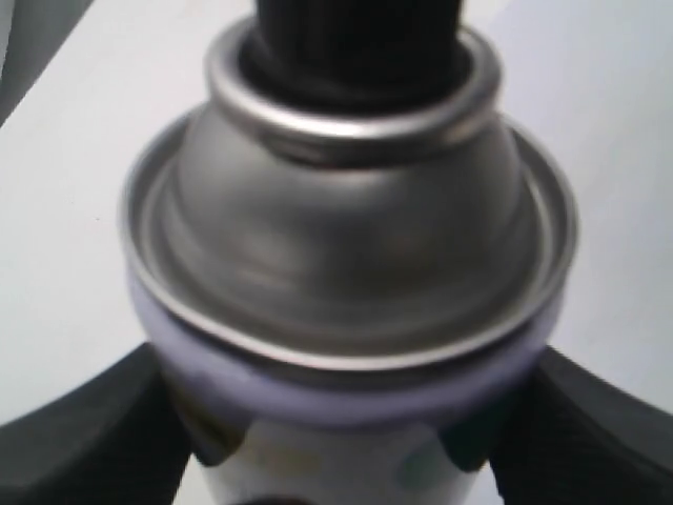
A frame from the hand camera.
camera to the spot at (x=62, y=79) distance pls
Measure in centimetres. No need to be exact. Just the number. 45
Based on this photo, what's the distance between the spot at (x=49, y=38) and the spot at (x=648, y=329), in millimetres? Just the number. 763
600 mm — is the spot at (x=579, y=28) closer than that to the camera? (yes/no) Yes
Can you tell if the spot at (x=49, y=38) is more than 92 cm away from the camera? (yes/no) No
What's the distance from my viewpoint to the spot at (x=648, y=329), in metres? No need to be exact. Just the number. 0.22
